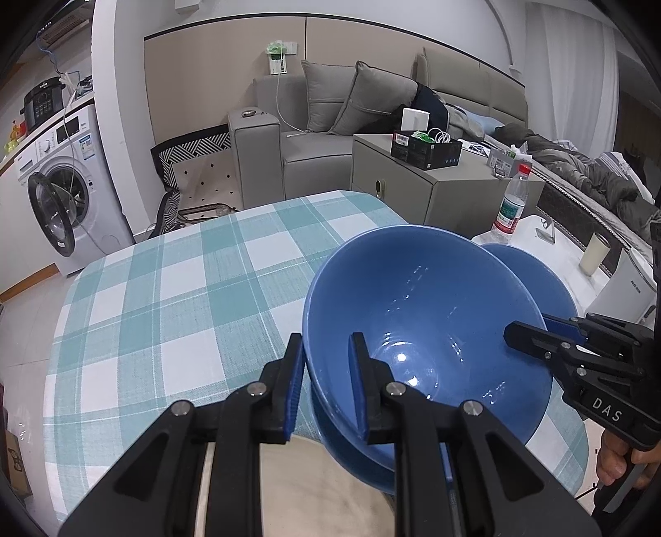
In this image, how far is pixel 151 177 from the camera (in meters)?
1.135

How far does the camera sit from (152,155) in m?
1.147

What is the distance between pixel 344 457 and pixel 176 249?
41.5cm

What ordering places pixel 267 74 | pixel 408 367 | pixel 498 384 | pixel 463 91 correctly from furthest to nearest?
1. pixel 463 91
2. pixel 267 74
3. pixel 408 367
4. pixel 498 384

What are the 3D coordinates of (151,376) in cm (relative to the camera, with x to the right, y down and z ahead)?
(-20.5, 11.8, 22.3)

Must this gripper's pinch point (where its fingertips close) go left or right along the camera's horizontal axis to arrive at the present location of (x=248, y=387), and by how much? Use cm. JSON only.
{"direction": "left", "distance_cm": 2.8}

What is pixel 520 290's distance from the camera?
15.1 cm

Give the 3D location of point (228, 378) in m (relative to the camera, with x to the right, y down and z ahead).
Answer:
(-0.105, 0.109, 0.235)

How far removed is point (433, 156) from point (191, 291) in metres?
0.587

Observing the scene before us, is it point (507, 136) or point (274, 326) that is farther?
point (507, 136)

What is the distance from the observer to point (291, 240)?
40.5cm

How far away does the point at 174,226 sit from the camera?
1.211 metres

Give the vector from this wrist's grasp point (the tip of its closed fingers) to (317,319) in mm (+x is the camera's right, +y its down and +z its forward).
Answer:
(-6, -11, 4)

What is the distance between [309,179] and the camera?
3.380 ft

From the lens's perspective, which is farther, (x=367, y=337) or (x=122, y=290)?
(x=122, y=290)

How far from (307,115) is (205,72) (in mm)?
734

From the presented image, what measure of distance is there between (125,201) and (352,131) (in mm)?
1255

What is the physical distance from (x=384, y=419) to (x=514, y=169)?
870mm

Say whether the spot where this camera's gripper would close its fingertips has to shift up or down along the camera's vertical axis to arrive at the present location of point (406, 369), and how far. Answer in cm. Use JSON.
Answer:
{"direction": "down", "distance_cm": 3.8}

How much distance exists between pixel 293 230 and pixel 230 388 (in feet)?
0.916

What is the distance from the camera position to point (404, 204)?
66.1cm

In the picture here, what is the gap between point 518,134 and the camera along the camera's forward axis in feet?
3.751

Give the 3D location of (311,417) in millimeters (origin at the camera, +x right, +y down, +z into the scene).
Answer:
(-16, 135, 213)

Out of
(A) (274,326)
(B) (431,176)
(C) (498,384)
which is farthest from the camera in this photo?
(B) (431,176)

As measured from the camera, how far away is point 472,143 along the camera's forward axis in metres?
0.917

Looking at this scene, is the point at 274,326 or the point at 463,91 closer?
the point at 274,326

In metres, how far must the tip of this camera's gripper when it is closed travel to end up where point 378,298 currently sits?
0.068
